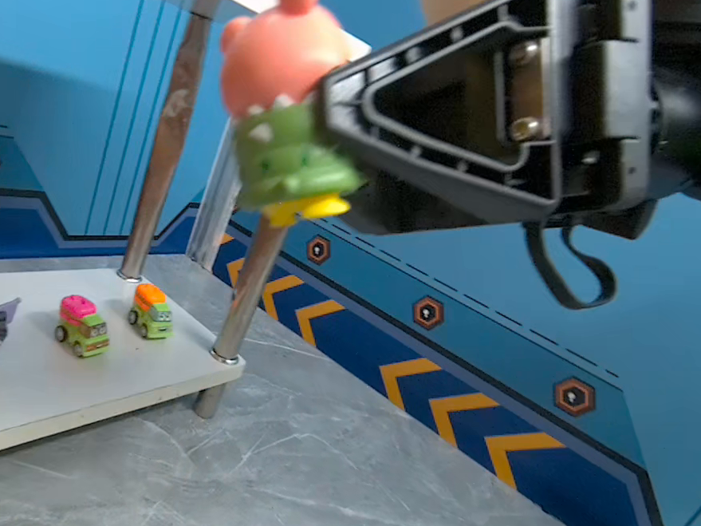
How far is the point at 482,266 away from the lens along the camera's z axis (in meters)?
0.82

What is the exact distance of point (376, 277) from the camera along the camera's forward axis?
883 millimetres

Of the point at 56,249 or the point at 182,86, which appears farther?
the point at 56,249

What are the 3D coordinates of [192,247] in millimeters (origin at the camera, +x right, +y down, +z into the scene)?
(-301, -29, 992)

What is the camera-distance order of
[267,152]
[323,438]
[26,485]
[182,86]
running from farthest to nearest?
1. [323,438]
2. [182,86]
3. [26,485]
4. [267,152]

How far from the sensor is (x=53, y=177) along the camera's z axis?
2.210 feet

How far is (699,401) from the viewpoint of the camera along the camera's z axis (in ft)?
2.41

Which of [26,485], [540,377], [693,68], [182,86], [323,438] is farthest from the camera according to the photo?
[540,377]

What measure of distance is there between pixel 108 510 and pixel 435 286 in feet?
1.91

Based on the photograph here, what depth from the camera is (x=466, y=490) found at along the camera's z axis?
2.179 feet

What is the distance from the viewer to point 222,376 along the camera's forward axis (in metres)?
0.50

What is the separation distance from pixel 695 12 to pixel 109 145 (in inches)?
26.91

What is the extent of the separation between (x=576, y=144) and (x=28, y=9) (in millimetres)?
612

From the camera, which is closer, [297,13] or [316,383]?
[297,13]

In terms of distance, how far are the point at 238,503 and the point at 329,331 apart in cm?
48.2

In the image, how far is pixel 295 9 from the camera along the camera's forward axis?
6.35 inches

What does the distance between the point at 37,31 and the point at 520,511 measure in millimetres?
769

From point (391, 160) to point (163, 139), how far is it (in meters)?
0.44

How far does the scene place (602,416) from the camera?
770mm

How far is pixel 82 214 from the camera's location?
744 millimetres

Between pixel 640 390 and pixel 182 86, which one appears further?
pixel 640 390

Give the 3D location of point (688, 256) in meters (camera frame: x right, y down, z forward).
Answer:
(0.349, -0.001, 0.740)

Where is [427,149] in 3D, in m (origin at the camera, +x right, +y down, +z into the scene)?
(0.019, -0.031, 0.176)
